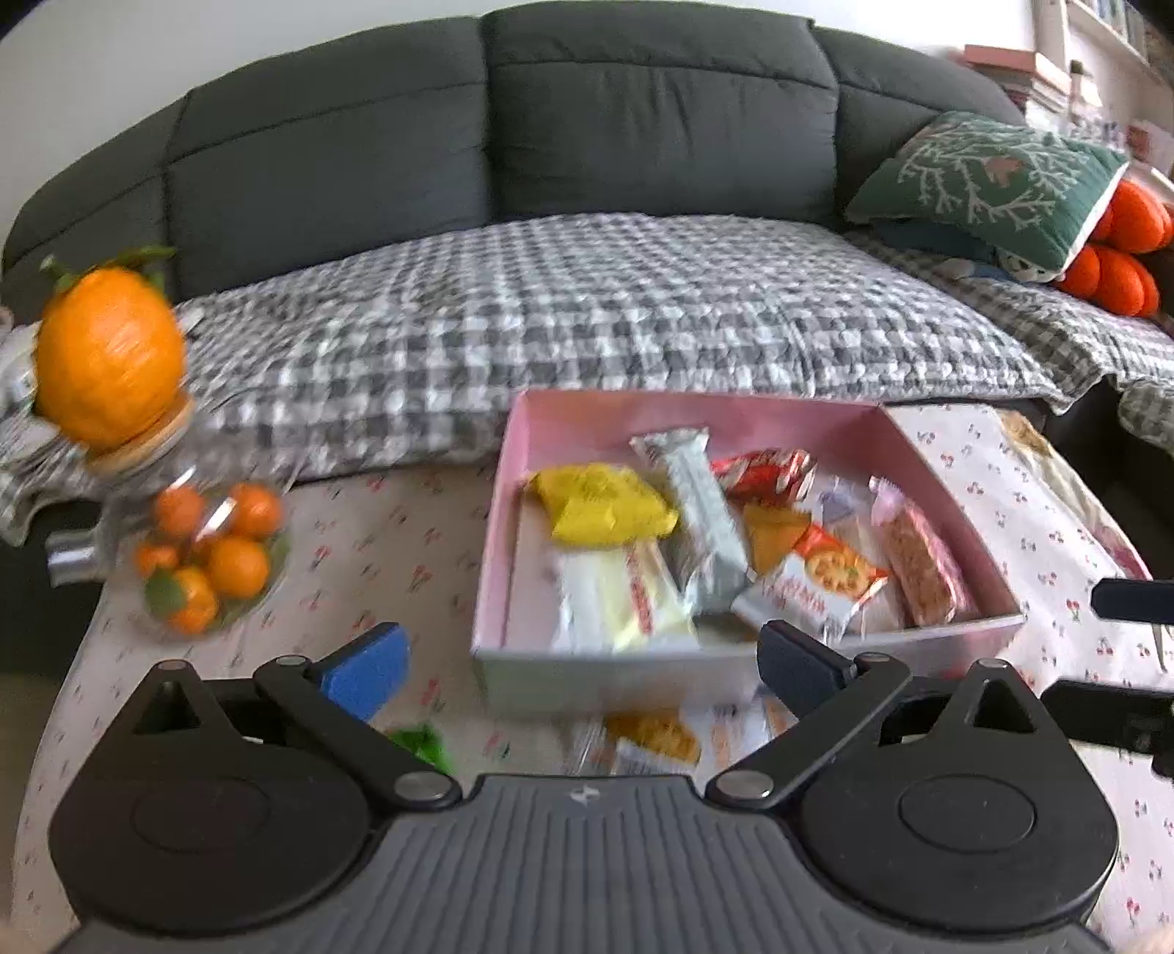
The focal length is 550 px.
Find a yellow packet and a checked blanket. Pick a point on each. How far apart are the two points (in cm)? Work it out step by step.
Yellow packet: at (602, 503), depth: about 26.3 cm
Checked blanket: at (587, 315), depth: about 40.3 cm
Gap across the image: about 14.3 cm
Depth gap = 40.3 - 26.3 = 14.0 cm
Straight-line distance = sqrt(gap across the image^2 + depth gap^2) = sqrt(14.3^2 + 14.0^2) = 20.0 cm
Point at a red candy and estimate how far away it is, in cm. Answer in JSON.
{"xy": [763, 466], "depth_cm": 30.3}
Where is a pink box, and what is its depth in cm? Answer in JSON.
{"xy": [946, 638], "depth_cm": 19.1}
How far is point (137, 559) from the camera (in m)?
0.246
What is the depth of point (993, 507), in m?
0.311
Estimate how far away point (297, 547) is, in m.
0.333
